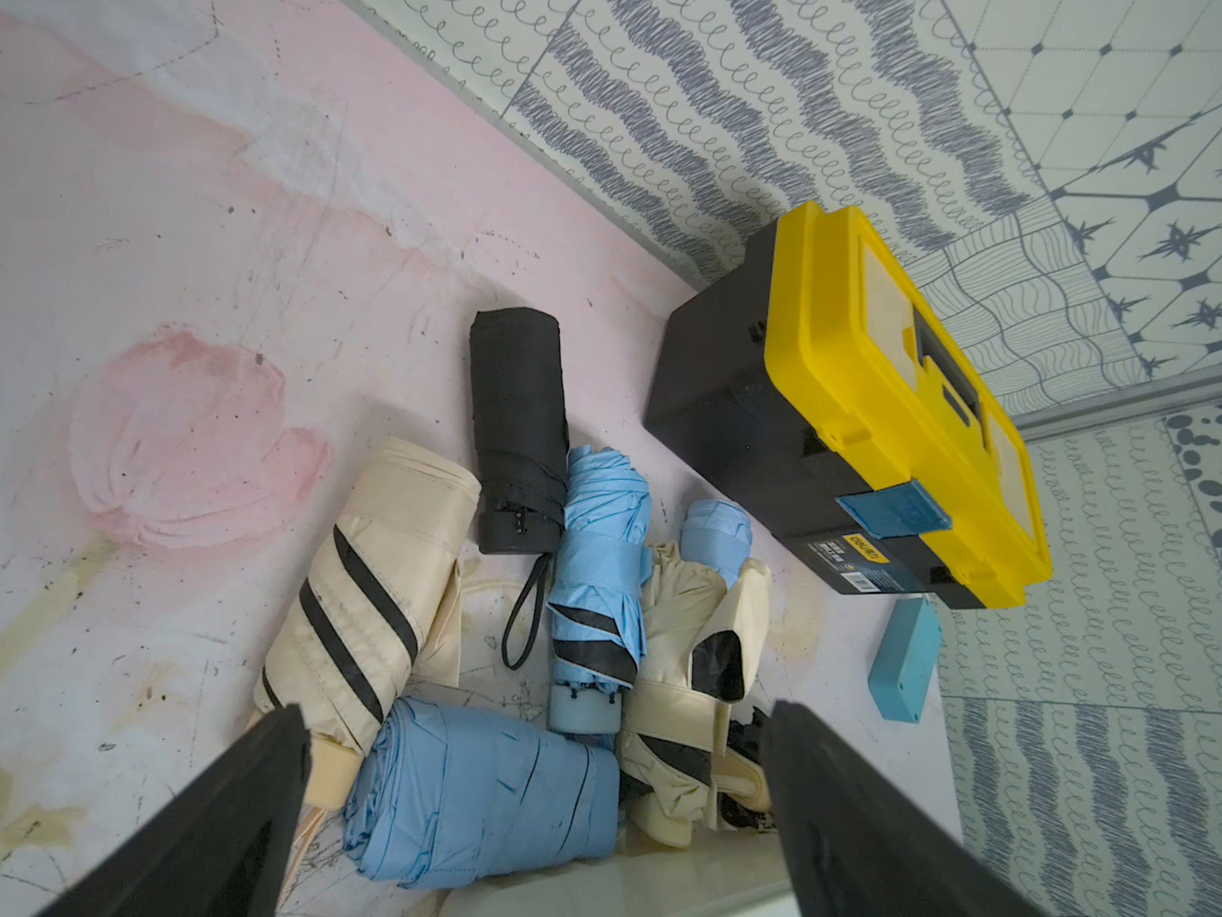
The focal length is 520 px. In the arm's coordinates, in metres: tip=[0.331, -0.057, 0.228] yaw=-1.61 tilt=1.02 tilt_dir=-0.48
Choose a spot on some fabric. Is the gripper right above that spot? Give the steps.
Fabric: pixel (371, 622)
Going straight down, the gripper lands at: (297, 706)
Gap right in the image ≈ 0.019 m
Gap up in the image ≈ 0.034 m
Image right, in the arm's axes = (cos(yaw), sin(yaw)) = (cos(-1.61), sin(-1.61)) = (-0.039, -0.999)
Image up, in the arm's axes = (-sin(yaw), cos(yaw)) = (0.999, -0.039)
Move = gap right · image right + gap up · image up = 0.019 · (-0.039, -0.999) + 0.034 · (0.999, -0.039) = (0.033, -0.020) m
Target = tip + move = (0.331, -0.057) + (0.033, -0.020) = (0.364, -0.077) m
Distance to move = √(0.033² + (-0.020)²) = 0.039 m
Lined up (within 0.02 m)? 0.039 ≥ 0.02, so no
